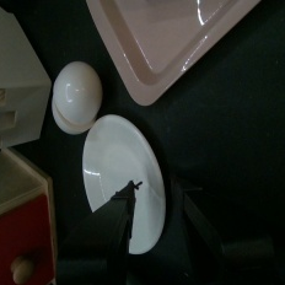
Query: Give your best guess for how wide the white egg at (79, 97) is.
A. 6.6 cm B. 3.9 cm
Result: B
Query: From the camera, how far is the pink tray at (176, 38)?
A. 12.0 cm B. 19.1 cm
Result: A
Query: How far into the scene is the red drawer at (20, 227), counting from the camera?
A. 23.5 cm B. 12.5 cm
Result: A
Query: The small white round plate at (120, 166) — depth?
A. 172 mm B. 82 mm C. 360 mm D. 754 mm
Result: A
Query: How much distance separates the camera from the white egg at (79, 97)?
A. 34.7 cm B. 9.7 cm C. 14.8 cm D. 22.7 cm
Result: C
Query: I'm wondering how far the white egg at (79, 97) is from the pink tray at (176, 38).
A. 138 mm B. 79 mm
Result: B
